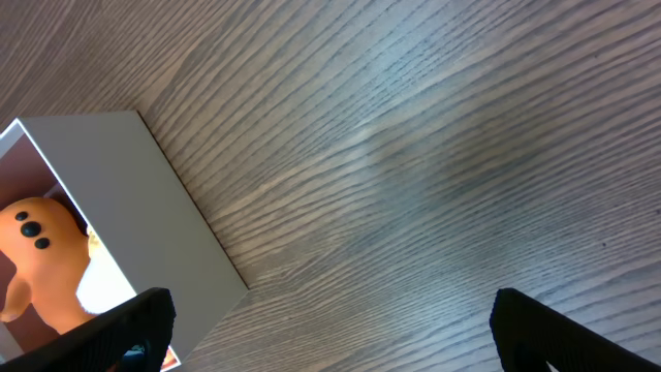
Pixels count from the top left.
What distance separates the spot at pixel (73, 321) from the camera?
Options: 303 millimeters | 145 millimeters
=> 303 millimeters
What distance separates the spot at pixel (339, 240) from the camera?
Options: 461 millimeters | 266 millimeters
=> 266 millimeters
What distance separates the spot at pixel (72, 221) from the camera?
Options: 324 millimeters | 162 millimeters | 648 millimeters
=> 324 millimeters
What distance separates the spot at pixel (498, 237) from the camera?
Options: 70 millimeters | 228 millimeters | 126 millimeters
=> 228 millimeters
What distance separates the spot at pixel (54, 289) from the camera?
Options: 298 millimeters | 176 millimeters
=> 298 millimeters
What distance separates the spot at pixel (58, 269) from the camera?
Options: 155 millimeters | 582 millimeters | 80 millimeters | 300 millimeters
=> 300 millimeters
